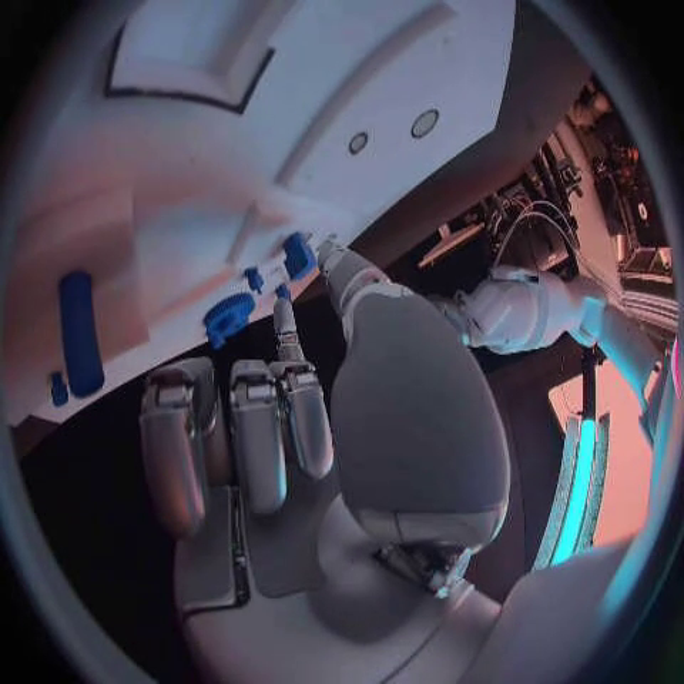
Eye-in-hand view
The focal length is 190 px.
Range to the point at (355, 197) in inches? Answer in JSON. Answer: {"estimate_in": 5.7}
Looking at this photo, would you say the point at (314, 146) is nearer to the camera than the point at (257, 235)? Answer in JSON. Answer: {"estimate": true}
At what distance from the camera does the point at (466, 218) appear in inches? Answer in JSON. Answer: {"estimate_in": 45.2}
